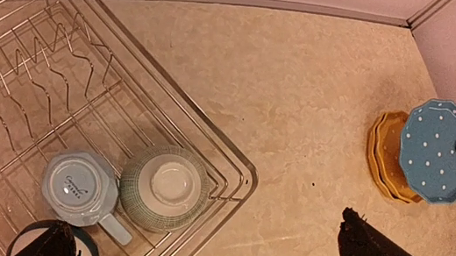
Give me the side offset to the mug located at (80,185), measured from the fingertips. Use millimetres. Left by 106mm.
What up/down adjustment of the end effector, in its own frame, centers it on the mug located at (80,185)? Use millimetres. Down by 97mm.
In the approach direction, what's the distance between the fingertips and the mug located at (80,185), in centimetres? 11.9cm.
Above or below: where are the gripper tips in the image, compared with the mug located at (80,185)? Below.
